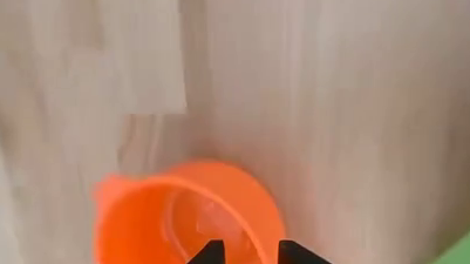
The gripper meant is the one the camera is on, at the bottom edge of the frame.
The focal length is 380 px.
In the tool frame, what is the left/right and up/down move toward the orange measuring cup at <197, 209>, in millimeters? It's 23 mm to the left and 26 mm down.
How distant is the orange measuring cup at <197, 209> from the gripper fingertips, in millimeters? Something like 97 mm.
